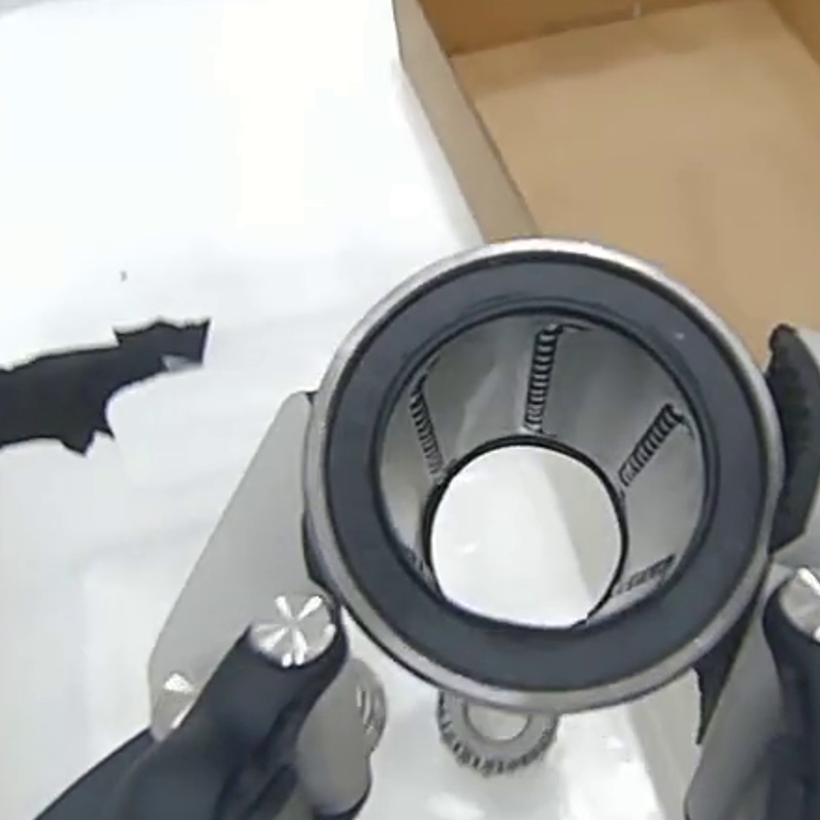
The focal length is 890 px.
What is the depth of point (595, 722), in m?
0.284
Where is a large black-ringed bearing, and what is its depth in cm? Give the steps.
Pixel: (604, 660)
Opposite edges: (309, 439), (773, 510)
Span in pixels = √((773 - 309)² + (510 - 439)²) = 469 px
Physical span ≈ 5.1 cm
Distance = focal length · physical span / span in pixels = 890 · 5.1 / 469 = 9.7 cm
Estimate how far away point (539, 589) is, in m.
0.306
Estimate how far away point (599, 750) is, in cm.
27.9
